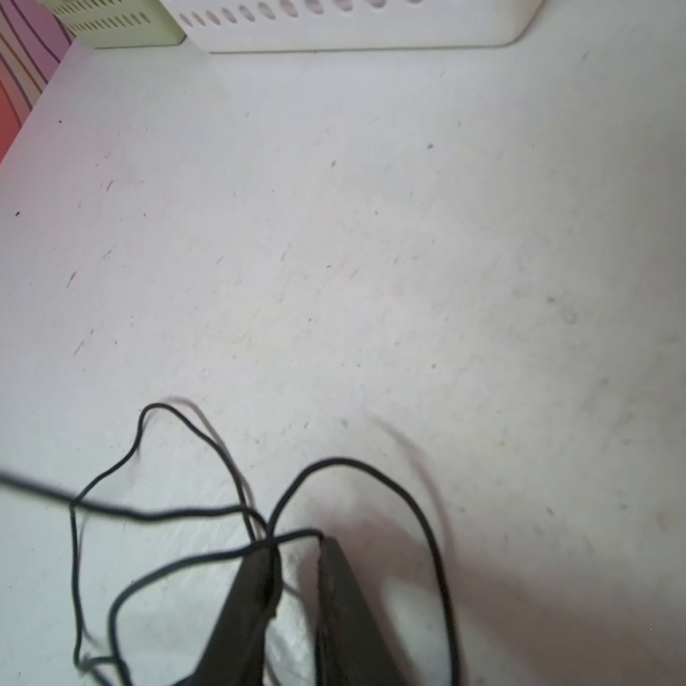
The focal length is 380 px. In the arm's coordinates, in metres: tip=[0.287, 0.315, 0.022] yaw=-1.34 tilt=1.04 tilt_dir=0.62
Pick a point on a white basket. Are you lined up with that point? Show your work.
White basket: at (222, 24)
Going straight down, the gripper lands at: (304, 558)
Offset right in the image ≈ -0.025 m
Offset up in the image ≈ 0.222 m
Image right, in the arm's axes = (cos(yaw), sin(yaw)) = (cos(-1.34), sin(-1.34)) = (0.229, -0.973)
Image up, in the arm's axes = (-sin(yaw), cos(yaw)) = (0.973, 0.229)
Move = offset right · image right + offset up · image up = -0.025 · (0.229, -0.973) + 0.222 · (0.973, 0.229) = (0.210, 0.075) m
Goal = tip + move = (0.287, 0.315) + (0.210, 0.075) = (0.497, 0.390) m
Length of the move = √(0.210² + 0.075²) = 0.223 m
Lined up (within 0.02 m)? 0.223 ≥ 0.02, so no
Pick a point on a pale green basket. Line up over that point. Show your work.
Pale green basket: at (104, 22)
Going straight down, the gripper lands at: (304, 558)
Offset right in the image ≈ -0.148 m
Offset up in the image ≈ 0.345 m
Image right, in the arm's axes = (cos(yaw), sin(yaw)) = (cos(-1.34), sin(-1.34)) = (0.229, -0.973)
Image up, in the arm's axes = (-sin(yaw), cos(yaw)) = (0.973, 0.229)
Move = offset right · image right + offset up · image up = -0.148 · (0.229, -0.973) + 0.345 · (0.973, 0.229) = (0.302, 0.223) m
Goal = tip + move = (0.287, 0.315) + (0.302, 0.223) = (0.589, 0.538) m
Length of the move = √(0.302² + 0.223²) = 0.375 m
Lined up before moving (within 0.02 m)? 0.375 ≥ 0.02, so no
